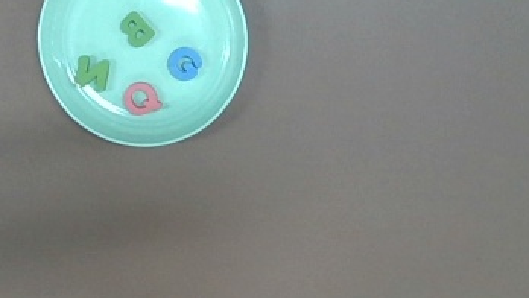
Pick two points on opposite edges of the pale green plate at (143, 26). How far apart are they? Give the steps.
True span: about 19.7 cm
Opposite edges: (38, 41), (247, 41)
Span in the image = 247 - 38 = 209 px
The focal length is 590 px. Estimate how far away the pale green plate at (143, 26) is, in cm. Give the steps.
Distance = focal length * true span / span in the image = 590 * 19.7 / 209 = 55.6 cm
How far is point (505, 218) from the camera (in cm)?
61.0
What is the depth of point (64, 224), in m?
0.62
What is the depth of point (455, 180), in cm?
60.2
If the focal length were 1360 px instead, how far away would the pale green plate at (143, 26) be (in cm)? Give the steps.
Distance = focal length * true span / span in the image = 1360 * 19.7 / 209 = 128.2 cm
